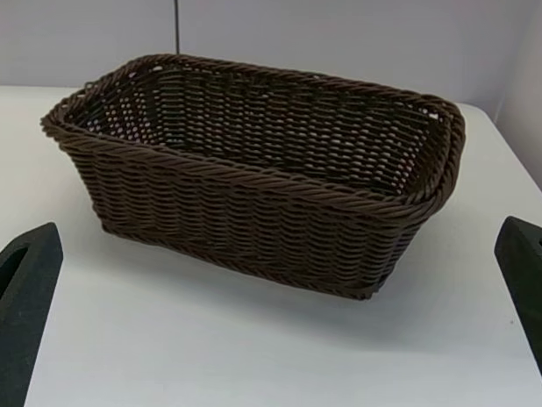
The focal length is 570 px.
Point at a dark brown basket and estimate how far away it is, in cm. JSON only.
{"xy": [226, 163], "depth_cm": 34.9}
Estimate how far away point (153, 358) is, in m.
0.345
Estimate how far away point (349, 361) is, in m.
0.345
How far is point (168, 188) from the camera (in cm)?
38.0
